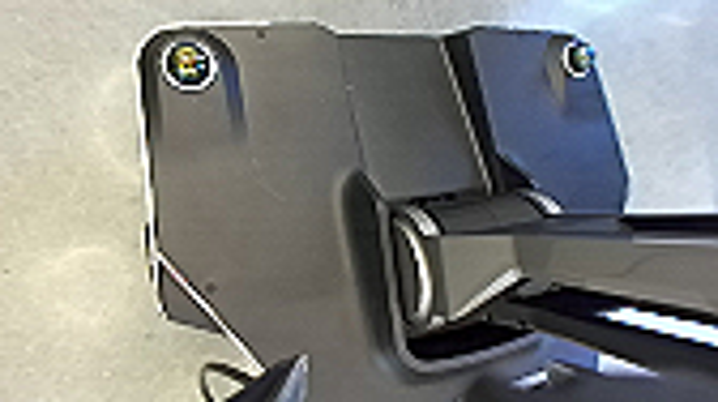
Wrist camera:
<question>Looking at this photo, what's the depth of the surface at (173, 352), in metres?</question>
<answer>Somewhere near 0.671 m.</answer>
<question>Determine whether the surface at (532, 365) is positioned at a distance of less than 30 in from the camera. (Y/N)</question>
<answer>Y</answer>
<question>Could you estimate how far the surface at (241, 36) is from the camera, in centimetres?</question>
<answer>It's roughly 43.4 cm from the lens.</answer>
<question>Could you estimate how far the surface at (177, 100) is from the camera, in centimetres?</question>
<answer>I'd estimate 39.8 cm.</answer>
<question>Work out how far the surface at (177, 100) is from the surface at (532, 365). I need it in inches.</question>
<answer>19.9 in</answer>
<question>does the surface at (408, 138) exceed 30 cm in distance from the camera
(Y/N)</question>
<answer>Y</answer>
